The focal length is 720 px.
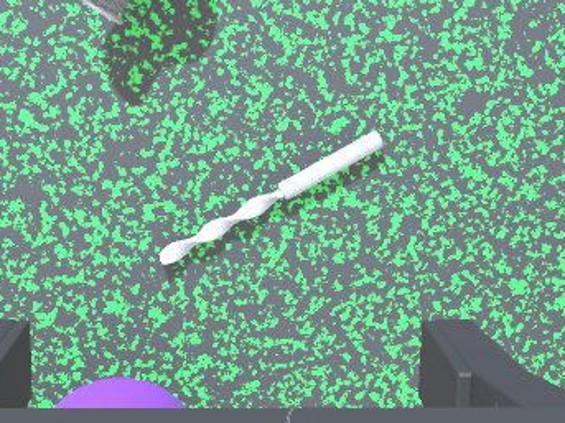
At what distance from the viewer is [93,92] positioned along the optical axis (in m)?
0.19

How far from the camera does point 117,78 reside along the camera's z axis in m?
0.19

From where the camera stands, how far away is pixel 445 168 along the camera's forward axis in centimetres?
20.7

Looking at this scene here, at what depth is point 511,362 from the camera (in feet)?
0.41

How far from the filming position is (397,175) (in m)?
0.20

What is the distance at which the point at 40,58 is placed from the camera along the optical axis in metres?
0.18

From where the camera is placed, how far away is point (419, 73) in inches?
7.83

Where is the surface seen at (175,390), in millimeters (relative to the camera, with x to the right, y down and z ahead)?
(-31, 51, 213)

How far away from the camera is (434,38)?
0.647ft

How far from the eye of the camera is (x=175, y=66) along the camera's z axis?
0.624ft
